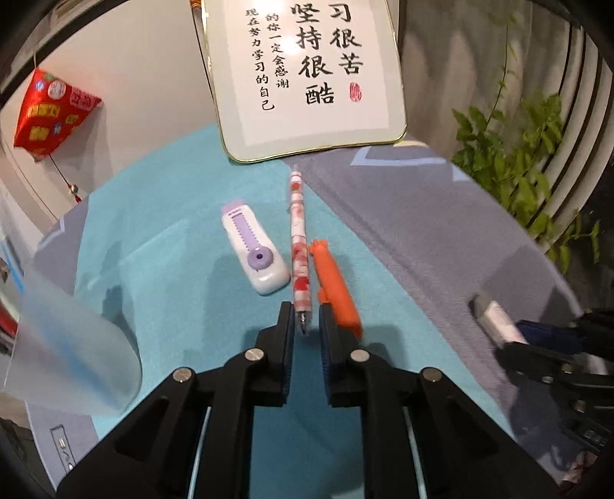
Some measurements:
<question>For this image, determine the depth of the slim pen near (298, 238). Spell it out.</question>
<answer>Fifteen centimetres.</answer>
<question>what depth is the framed calligraphy sign near (307, 77) at
Spell it out.</question>
<answer>Eighteen centimetres.</answer>
<question>Looking at this photo, is the spot at pixel (248, 91) farther from the camera than the teal cloth near (173, 269)?</question>
<answer>Yes.</answer>
<question>How much is the distance from the slim pen near (298, 238) to the framed calligraphy sign near (307, 77)? Spell it out.</question>
<answer>Sixteen centimetres.</answer>
<question>Range to the spot at pixel (286, 55)? Spell it out.</question>
<answer>Sixteen centimetres.</answer>
<question>Depth of the spot at pixel (307, 193) from the viewer? Spell it out.</question>
<answer>Nineteen centimetres.</answer>
